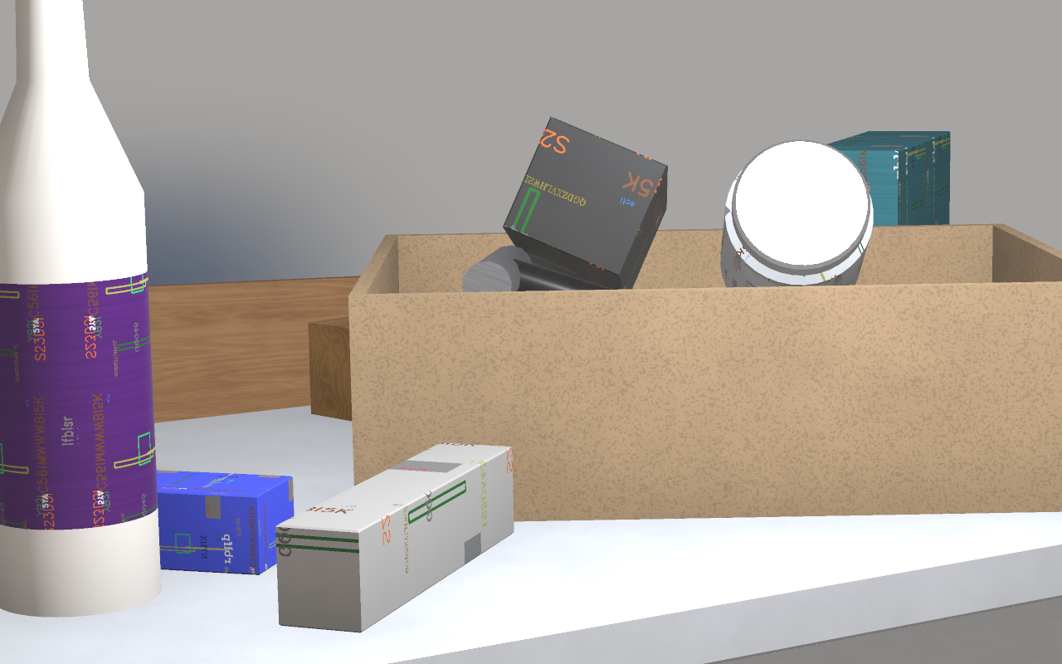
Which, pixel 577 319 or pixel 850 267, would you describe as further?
pixel 850 267

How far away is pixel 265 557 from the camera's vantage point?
41.70 inches

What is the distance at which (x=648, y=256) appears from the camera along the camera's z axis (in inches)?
56.14

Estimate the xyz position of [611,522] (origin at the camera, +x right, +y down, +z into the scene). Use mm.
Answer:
(42, 99, 1147)

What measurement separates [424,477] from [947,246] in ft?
1.665

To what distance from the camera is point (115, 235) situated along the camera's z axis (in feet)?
3.203

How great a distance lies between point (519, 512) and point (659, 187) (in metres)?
0.192

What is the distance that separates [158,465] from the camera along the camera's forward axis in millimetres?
1311

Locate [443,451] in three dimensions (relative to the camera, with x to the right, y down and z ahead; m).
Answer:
(-0.044, 0.060, 1.112)

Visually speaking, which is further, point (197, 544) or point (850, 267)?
point (850, 267)

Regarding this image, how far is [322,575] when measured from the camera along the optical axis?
3.137ft

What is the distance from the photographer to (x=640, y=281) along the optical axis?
4.686ft

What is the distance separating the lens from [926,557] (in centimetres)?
106.5

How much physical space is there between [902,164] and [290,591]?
66.6cm

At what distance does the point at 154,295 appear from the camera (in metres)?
2.825

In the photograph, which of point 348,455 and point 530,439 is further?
point 348,455

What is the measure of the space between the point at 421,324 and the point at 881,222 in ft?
1.481

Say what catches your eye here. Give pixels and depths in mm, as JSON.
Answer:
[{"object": "box", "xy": [392, 536], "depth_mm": 982}]
